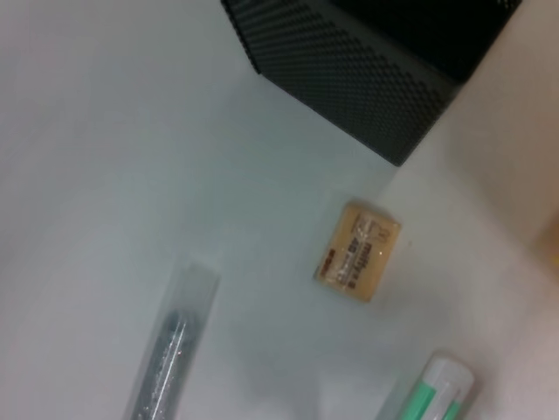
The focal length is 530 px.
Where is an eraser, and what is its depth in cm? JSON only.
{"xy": [358, 250], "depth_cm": 19.4}
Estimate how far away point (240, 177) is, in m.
0.212
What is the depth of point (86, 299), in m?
0.214
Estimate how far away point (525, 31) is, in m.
0.204
